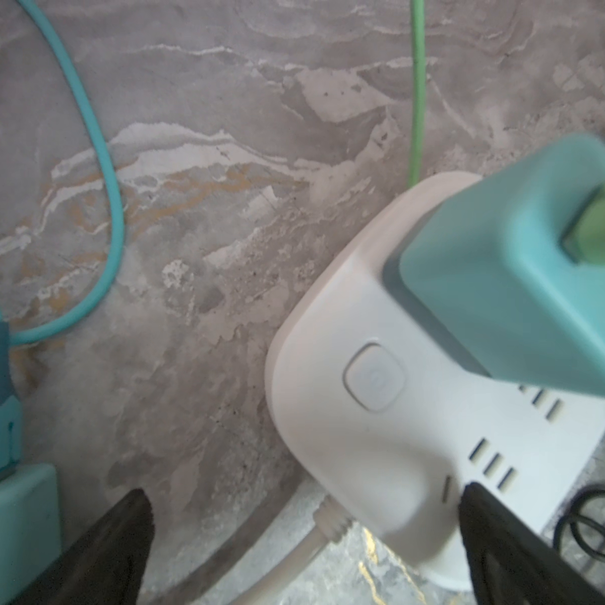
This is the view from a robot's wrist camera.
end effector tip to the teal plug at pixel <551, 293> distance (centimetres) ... 8
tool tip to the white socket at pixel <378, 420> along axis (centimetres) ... 1
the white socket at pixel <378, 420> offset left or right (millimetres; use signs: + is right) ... 21
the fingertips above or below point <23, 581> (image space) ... above
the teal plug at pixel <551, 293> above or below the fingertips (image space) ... above
